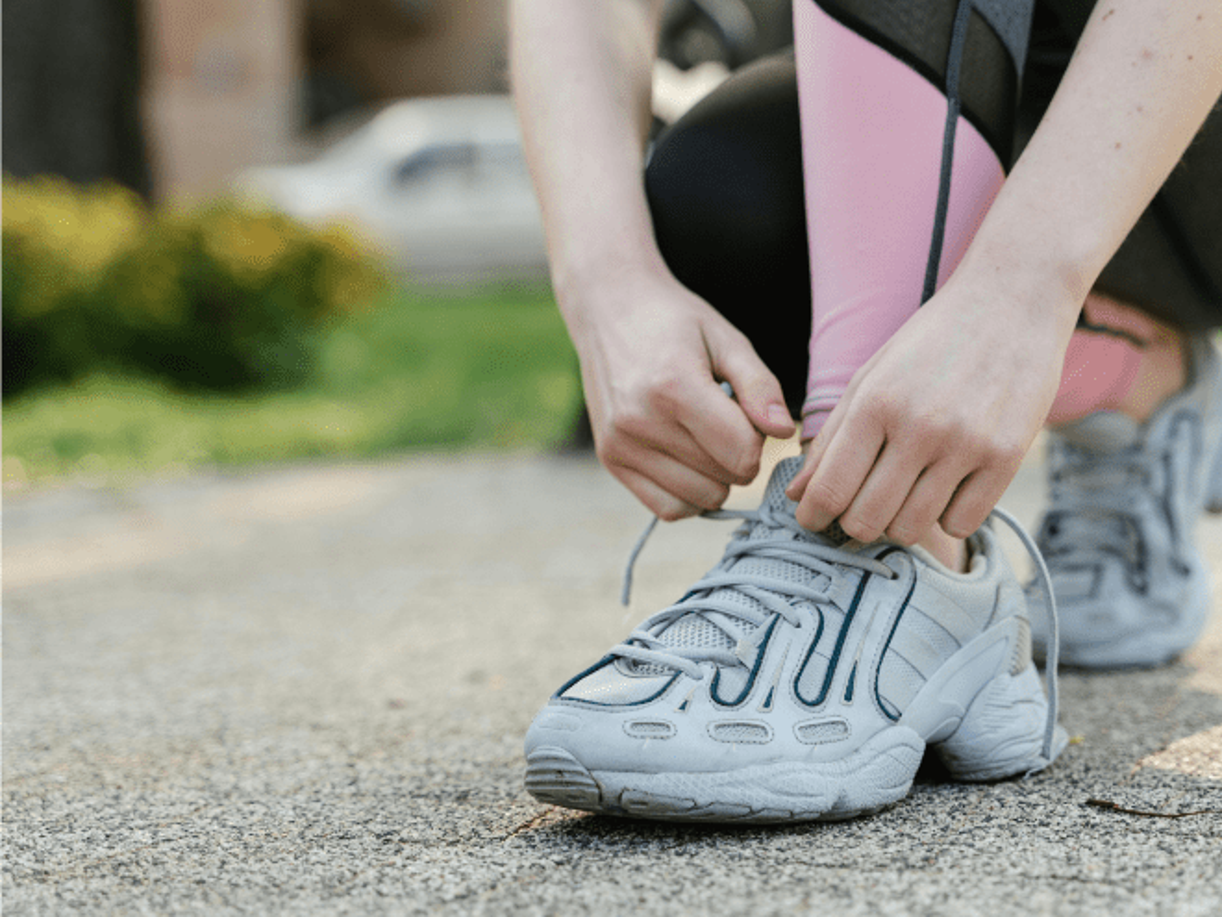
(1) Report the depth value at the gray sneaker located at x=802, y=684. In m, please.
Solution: Roughly 0.890 meters from the viewpoint.
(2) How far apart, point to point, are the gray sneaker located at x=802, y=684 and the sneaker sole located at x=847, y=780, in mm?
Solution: Roughly 49 millimeters in a straight line.
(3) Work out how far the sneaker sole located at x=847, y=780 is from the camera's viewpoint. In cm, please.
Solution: About 87.0 centimeters from the camera.
